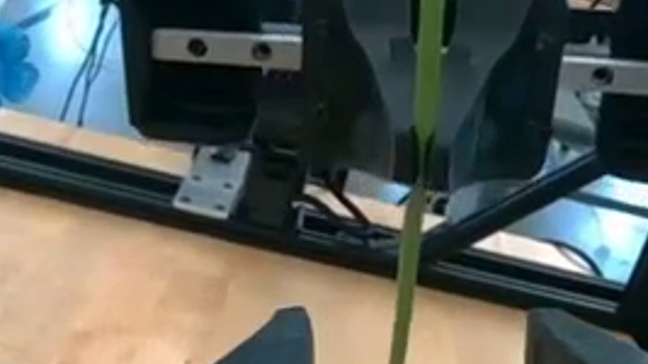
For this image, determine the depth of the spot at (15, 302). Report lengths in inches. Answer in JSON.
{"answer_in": 22.3}
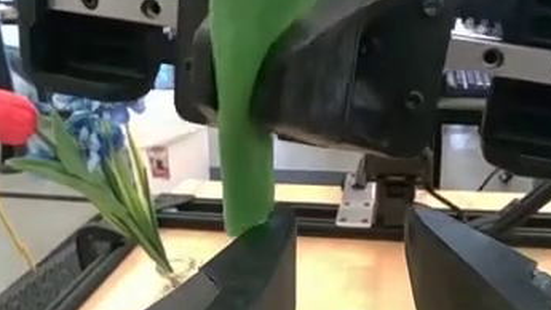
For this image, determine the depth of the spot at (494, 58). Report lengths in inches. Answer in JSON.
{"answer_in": 5.3}
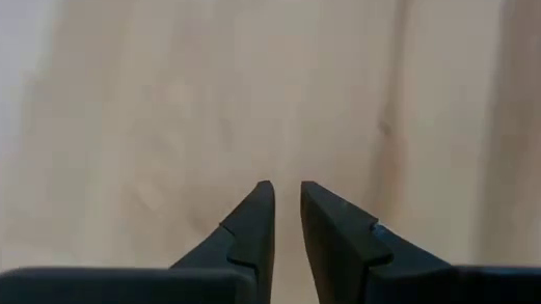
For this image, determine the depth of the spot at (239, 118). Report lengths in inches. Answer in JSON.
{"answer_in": 6.8}
